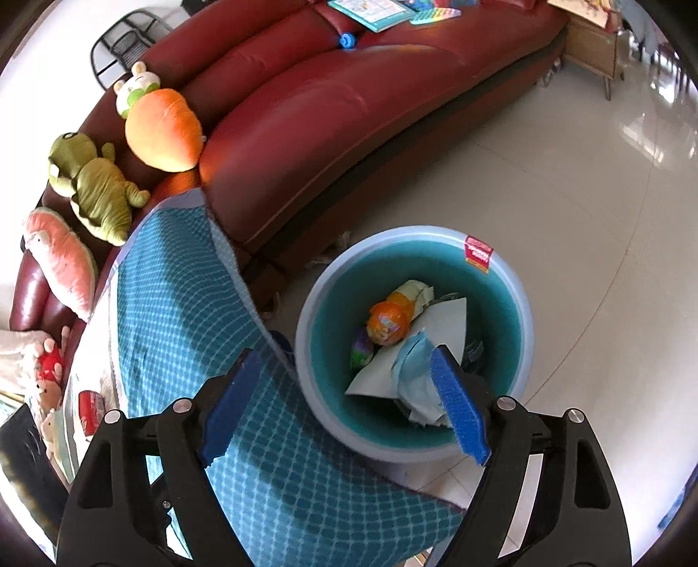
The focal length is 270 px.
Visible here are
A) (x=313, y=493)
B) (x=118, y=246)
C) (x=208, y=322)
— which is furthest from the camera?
(x=118, y=246)

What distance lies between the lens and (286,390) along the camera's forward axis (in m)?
0.27

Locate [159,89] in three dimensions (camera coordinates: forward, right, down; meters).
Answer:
(0.565, -0.628, -0.653)

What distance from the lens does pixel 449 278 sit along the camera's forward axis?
0.32 meters

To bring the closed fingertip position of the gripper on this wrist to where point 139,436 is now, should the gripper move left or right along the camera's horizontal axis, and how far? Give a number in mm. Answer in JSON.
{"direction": "left", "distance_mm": 66}

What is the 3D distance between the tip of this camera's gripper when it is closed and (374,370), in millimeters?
183

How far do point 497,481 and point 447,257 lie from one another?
0.867 feet

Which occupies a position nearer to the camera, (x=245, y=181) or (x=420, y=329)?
(x=420, y=329)

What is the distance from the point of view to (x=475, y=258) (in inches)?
9.75

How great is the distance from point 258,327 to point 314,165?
32.8 cm

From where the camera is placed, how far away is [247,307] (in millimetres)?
381

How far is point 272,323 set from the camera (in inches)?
30.88

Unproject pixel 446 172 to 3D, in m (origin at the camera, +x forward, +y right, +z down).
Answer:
(0.794, 0.339, -0.361)

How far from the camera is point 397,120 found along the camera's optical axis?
1.648 feet

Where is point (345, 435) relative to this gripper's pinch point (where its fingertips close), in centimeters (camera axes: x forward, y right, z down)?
(8.6, 0.0, 10.4)

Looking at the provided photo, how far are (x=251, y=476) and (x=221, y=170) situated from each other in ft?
1.93

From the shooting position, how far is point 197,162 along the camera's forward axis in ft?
2.26

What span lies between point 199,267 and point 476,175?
0.82 metres

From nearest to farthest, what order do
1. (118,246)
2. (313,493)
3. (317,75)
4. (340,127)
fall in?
(313,493), (340,127), (317,75), (118,246)

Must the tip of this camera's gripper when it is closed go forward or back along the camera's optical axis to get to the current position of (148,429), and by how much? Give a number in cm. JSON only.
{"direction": "back", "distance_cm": 7.0}

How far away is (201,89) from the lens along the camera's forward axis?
647 mm

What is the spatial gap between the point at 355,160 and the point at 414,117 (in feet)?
0.60

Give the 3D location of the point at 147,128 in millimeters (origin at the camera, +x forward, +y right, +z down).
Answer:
(560, -608, -472)

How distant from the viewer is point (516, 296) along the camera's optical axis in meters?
0.21

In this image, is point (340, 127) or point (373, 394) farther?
point (340, 127)

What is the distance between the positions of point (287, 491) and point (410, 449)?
0.369 ft
